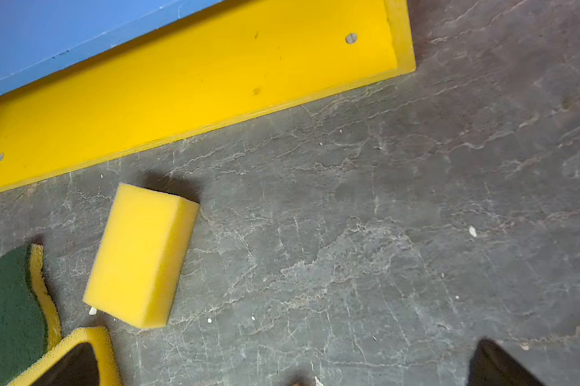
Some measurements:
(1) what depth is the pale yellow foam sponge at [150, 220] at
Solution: Looks like 31.5 centimeters.
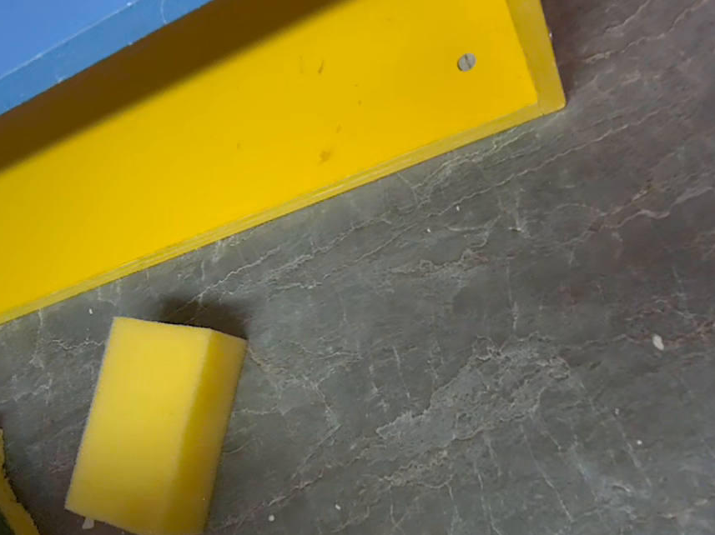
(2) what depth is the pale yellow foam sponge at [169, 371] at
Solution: Looks like 29.1 centimeters.
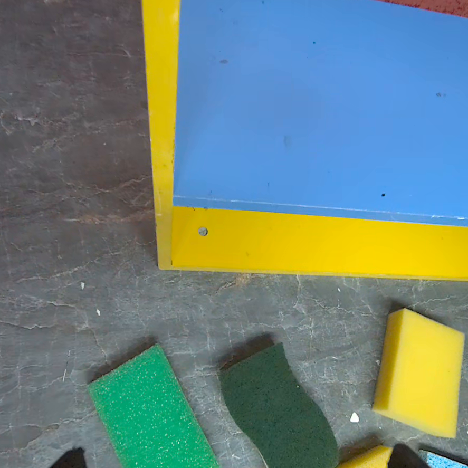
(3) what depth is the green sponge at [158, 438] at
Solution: Looks like 29.4 centimeters.
